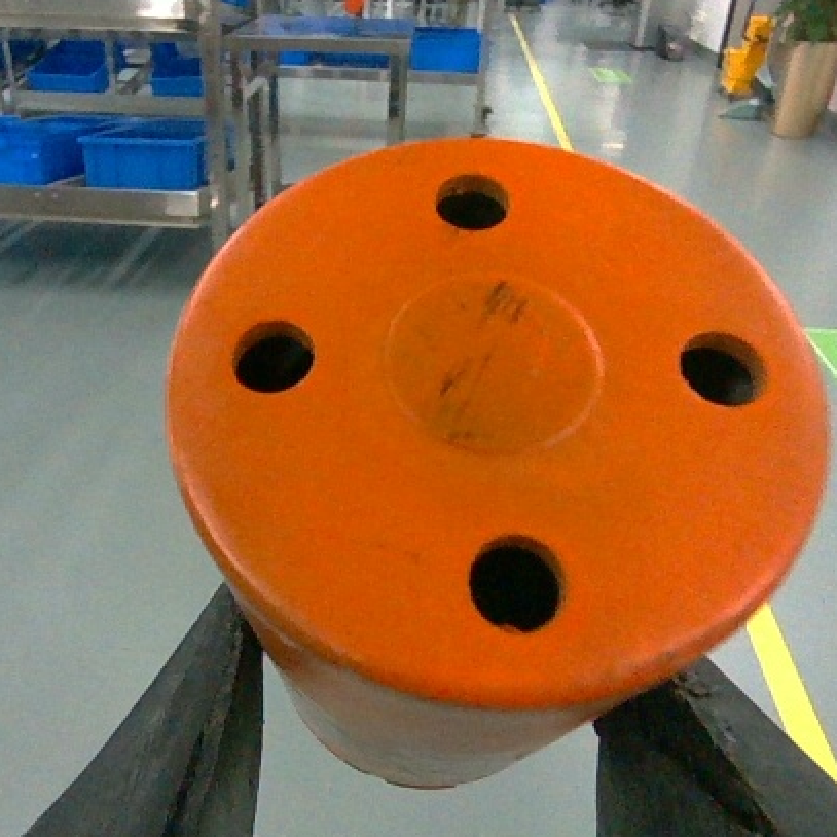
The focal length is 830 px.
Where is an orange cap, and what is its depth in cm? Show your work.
Location: (502, 430)
Edge pixels: (222, 571), (767, 278)
Apparent span = sqrt((767 - 222)^2 + (571 - 278)^2) = 619 px
Real span: about 5.0 cm
Distance from the camera = focal length * real span / apparent span = 830 * 5.0 / 619 = 6.7 cm
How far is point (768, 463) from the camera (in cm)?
6.5
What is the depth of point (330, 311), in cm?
6.6
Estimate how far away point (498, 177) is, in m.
0.069
